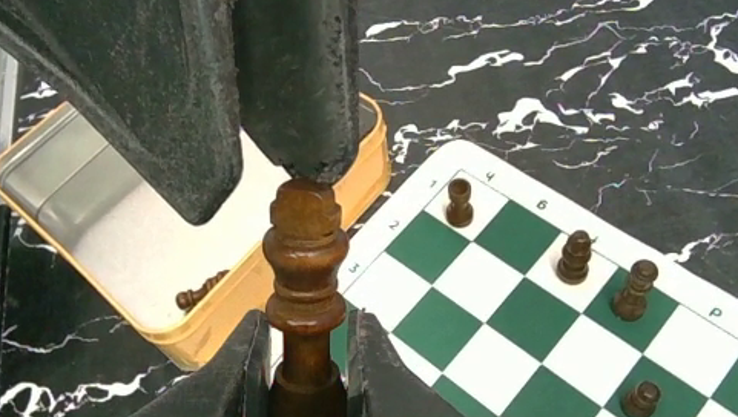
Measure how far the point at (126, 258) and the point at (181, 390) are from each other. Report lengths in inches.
13.7
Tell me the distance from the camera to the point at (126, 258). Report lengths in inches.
16.4
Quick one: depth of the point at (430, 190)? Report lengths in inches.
16.4
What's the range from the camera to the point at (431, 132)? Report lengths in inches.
17.4
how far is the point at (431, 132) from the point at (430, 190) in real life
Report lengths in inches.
1.8
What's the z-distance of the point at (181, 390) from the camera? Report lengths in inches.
3.7
